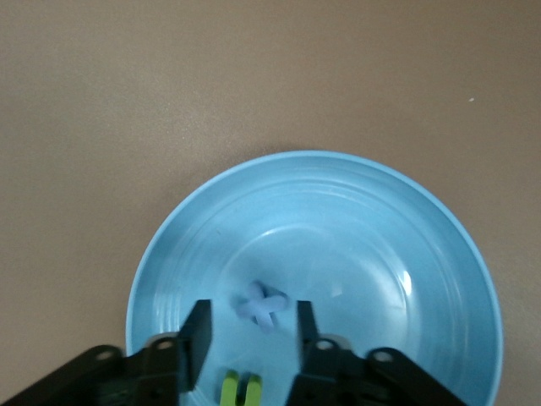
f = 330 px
I'd like to know the distance between the spot at x=46, y=83 and the spot at pixel x=228, y=392.
Roughly 0.222 metres in a straight line.
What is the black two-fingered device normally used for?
Gripping and picking up objects
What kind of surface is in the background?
A plain brownish-tan surface
Can you tell how far the spot at pixel x=228, y=392 is from the camera?
Depth: 0.191 metres.
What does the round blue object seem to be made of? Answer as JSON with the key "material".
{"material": "plastic"}
